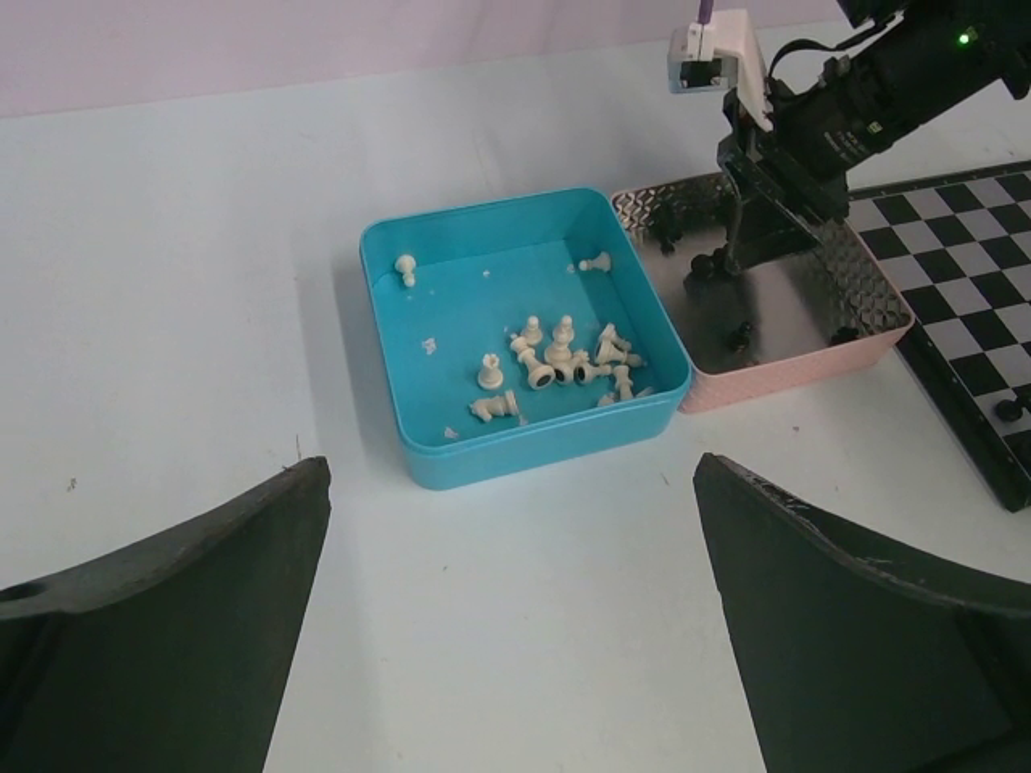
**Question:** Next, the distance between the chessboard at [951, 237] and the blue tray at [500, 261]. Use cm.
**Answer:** 37.2 cm

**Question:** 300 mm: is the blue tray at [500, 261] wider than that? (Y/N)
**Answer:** N

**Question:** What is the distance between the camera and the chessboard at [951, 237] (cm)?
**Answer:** 51.4 cm

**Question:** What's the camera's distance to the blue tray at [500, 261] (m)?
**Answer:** 0.495 m

